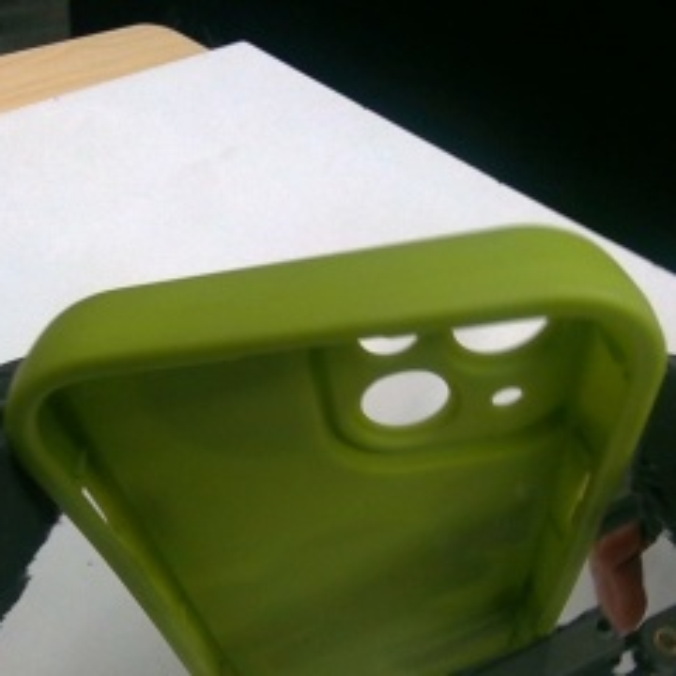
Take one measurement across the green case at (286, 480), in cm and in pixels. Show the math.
Actual size ≈ 7.2 cm
Edges: (69, 515), (642, 424)
Size in pixels = √((642 - 69)² + (515 - 424)²) = 580 px
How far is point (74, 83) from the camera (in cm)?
45.1
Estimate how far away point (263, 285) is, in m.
0.065
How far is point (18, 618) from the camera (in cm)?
18.7
